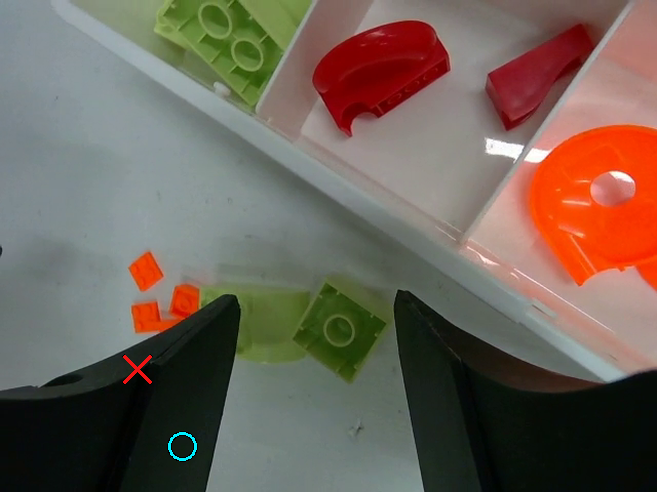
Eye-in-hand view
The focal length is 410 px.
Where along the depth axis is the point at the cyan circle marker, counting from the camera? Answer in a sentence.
The camera sees the point at the cyan circle marker at a depth of 91 mm.

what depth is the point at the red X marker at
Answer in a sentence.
In camera coordinates, the point at the red X marker has a depth of 79 mm.

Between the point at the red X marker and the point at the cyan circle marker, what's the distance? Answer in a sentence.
The vector from the point at the red X marker to the point at the cyan circle marker has a length of 25 mm.

